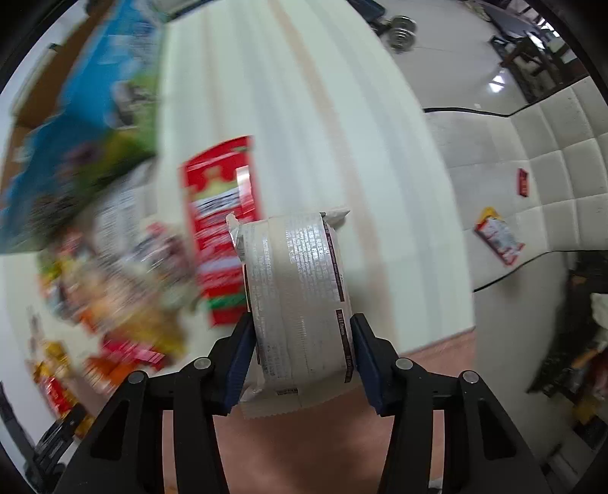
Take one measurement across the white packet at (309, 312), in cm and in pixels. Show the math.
True size: about 4.7 cm
Edge pixels: (252, 315), (351, 310)
Size in pixels = sqrt((351 - 252)^2 + (315 - 310)^2) = 99 px
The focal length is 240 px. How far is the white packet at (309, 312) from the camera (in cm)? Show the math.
Distance from the camera = focal length * true size / size in pixels = 240 * 4.7 / 99 = 11.4 cm
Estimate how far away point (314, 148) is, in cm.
15.8
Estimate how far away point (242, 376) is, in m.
0.083
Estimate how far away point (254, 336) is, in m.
0.106
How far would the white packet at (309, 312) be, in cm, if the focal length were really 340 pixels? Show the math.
Distance from the camera = focal length * true size / size in pixels = 340 * 4.7 / 99 = 16.1 cm
